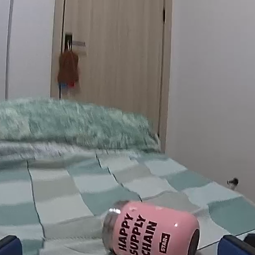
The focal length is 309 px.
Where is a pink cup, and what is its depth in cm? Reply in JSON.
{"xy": [151, 241], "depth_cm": 35.9}
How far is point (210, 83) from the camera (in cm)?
193.7
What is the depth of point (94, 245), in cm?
42.3
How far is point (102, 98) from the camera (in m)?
2.129
